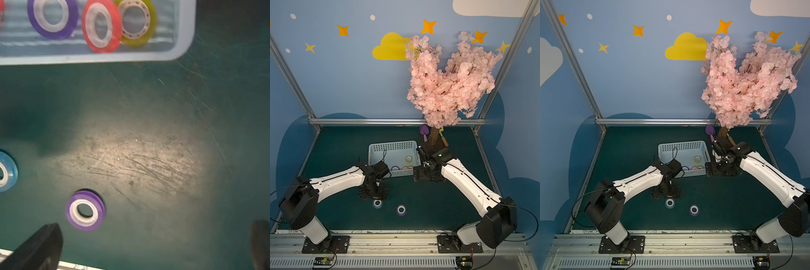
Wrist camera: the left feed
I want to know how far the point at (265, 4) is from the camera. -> From the viewpoint of this photo, the point at (265, 4) is 0.191 m away.
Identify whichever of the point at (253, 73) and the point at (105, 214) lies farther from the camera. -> Between the point at (253, 73) and the point at (105, 214), the greater distance from the camera belongs to the point at (105, 214).
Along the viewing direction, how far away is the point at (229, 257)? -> Looking through the camera, the point at (229, 257) is about 0.275 m away.
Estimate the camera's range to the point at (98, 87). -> Measured from the camera, the point at (98, 87) is 0.245 m away.
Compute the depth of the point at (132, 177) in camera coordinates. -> Looking through the camera, the point at (132, 177) is about 0.268 m away.
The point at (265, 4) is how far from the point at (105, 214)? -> The Euclidean distance from the point at (105, 214) to the point at (265, 4) measures 0.302 m.
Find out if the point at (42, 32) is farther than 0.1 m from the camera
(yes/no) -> Yes
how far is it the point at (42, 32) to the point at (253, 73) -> The distance separating the point at (42, 32) and the point at (253, 73) is roughly 0.239 m.
